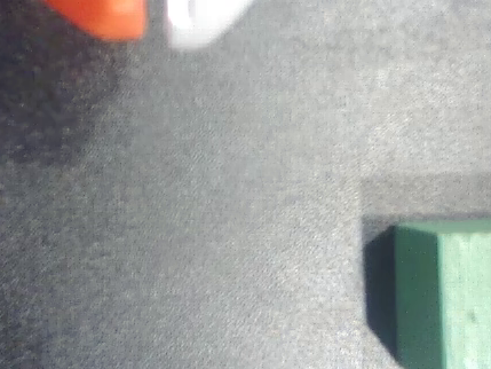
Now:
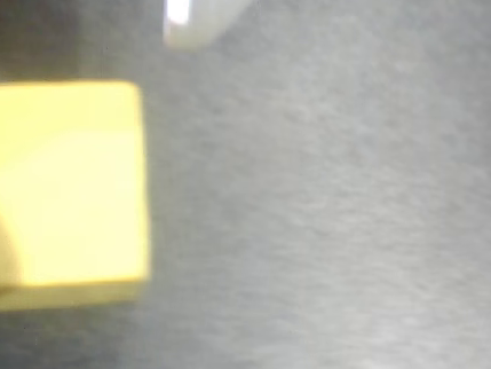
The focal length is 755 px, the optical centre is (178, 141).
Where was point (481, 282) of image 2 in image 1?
out of view
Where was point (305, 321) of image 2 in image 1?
out of view
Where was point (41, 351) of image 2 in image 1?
out of view
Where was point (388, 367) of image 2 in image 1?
out of view
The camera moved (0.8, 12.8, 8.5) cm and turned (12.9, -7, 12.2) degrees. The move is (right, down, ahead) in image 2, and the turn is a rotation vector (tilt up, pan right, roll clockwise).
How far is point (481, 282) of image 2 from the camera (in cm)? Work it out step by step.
In image 1: out of view, so can't triangulate
Depth ≈ 15.4 cm
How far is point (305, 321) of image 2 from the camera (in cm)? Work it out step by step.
In image 1: out of view, so can't triangulate
Depth ≈ 14.5 cm
